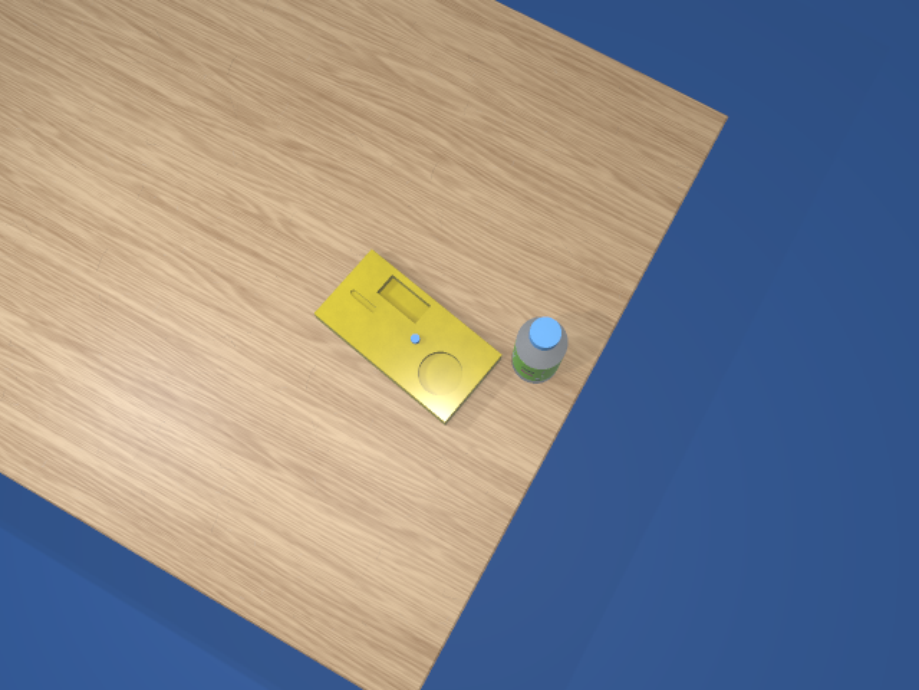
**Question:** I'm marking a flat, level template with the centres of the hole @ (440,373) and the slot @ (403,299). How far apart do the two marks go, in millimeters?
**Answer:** 90

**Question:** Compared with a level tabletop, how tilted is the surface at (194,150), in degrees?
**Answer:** 0

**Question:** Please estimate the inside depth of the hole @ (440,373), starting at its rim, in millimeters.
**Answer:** 9

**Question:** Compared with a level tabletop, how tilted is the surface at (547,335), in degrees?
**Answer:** 0

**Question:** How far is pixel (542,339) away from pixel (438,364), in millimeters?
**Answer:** 151

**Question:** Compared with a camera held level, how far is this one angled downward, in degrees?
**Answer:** 77

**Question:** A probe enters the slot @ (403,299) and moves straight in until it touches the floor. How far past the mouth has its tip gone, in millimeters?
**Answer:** 14

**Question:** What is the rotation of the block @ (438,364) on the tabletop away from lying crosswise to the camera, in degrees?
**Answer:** 40

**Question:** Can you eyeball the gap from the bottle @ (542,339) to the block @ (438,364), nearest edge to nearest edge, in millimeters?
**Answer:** 11

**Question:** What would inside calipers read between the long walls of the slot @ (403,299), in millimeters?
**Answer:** 26

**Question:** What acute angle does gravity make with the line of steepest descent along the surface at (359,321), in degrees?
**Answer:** 90

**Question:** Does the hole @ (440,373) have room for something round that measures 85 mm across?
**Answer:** no

